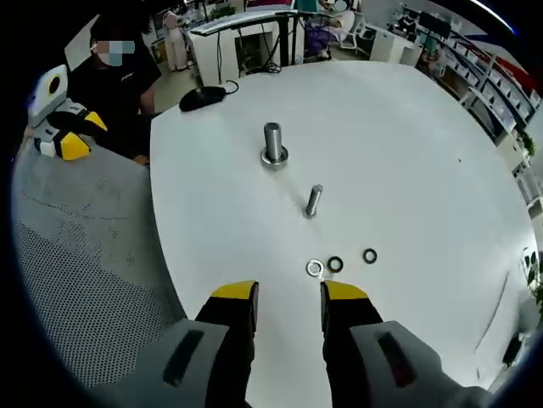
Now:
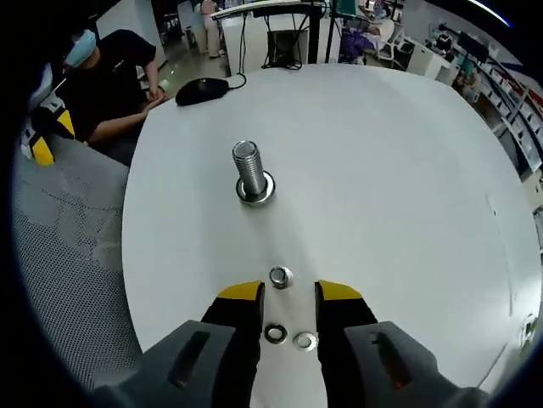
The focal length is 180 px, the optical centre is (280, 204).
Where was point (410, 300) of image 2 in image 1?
[402, 226]
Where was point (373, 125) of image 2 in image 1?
[347, 109]
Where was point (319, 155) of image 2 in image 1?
[311, 136]
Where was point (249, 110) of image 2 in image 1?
[248, 110]
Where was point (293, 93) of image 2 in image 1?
[280, 93]
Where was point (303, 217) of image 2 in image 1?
[309, 176]
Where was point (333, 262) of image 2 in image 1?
[337, 202]
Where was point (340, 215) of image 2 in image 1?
[335, 172]
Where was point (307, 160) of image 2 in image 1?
[303, 139]
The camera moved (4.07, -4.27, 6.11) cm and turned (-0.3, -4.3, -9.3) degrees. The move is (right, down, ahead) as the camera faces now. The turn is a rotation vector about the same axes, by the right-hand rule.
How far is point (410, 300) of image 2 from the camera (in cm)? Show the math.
In image 1: (402, 226)
Lens distortion: too large to triangulate
Estimated depth ≈ 12.9 cm
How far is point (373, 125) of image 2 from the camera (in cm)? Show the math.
In image 1: (347, 109)
Lens distortion: too large to triangulate
Estimated depth ≈ 23.1 cm
